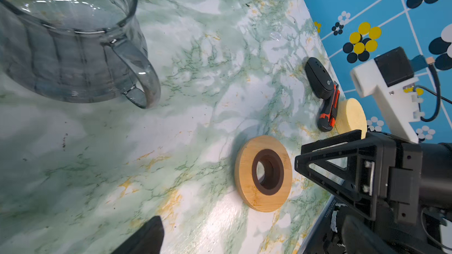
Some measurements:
Input: how far should the hand go to the side and up or down to be in front of the jug at (63, 36)
A rough figure will do.
Output: Left by 11 cm, up by 8 cm.
Input: Along the tool's pointing axis, how far past the tip is the jug at (63, 36)? A rough figure will do.
Output: About 6 cm.
